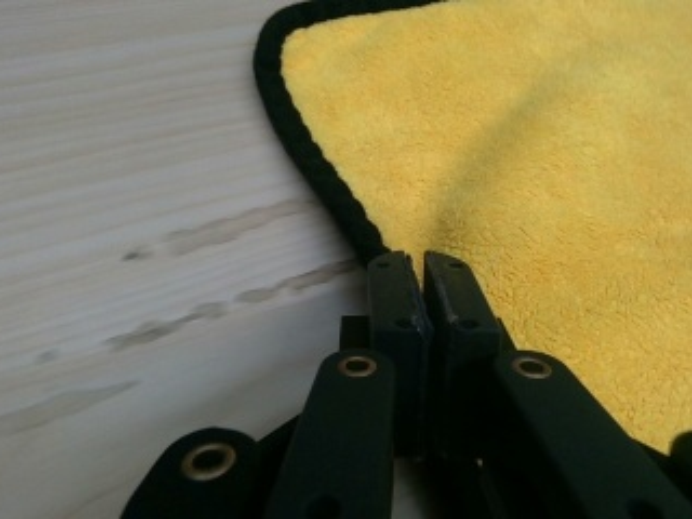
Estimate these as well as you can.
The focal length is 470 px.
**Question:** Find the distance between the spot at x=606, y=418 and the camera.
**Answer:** 5.8 cm

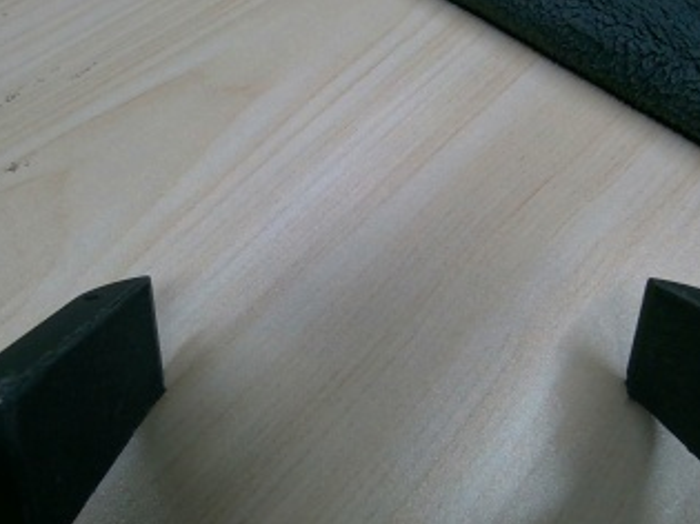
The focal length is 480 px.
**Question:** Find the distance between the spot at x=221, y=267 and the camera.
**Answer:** 10.9 cm

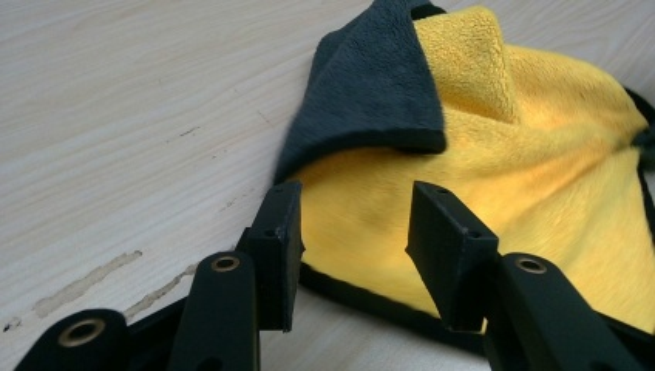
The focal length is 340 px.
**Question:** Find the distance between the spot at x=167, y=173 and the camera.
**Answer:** 18.7 cm

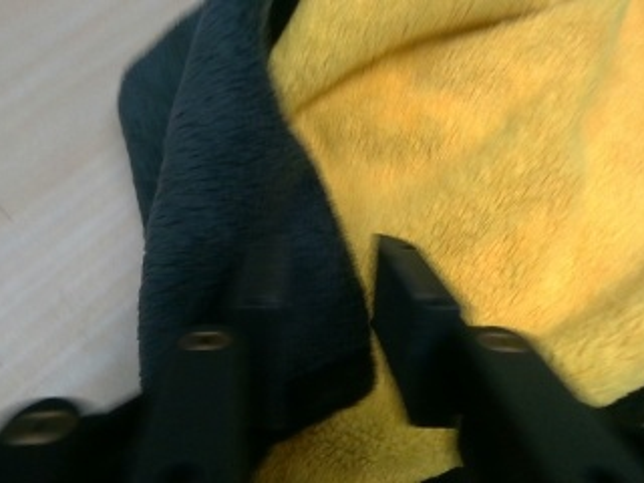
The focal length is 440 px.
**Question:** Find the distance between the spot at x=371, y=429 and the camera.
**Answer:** 9.6 cm

